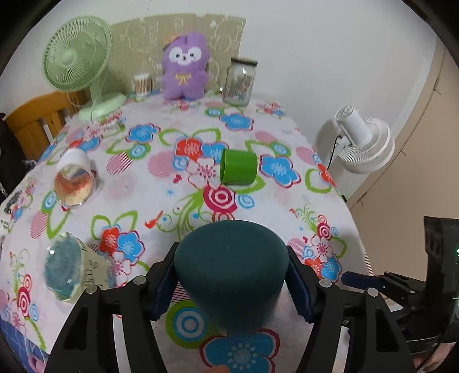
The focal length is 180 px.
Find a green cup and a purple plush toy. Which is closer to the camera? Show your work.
Green cup: pixel (238, 165), depth ≈ 23.4 cm
Purple plush toy: pixel (185, 57), depth ≈ 35.4 cm
Compare the depths: 23.4 < 35.4
Closer: green cup
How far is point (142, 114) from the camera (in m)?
0.371
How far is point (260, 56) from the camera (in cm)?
43.8
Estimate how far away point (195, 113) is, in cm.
39.4
